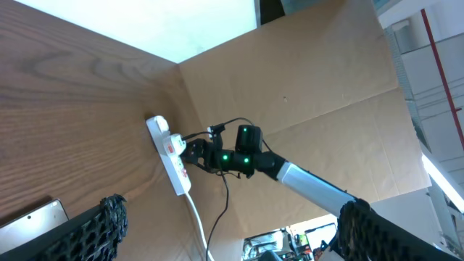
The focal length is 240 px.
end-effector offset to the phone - left: 21.4 cm, then down: 13.4 cm, then forward: 12.2 cm
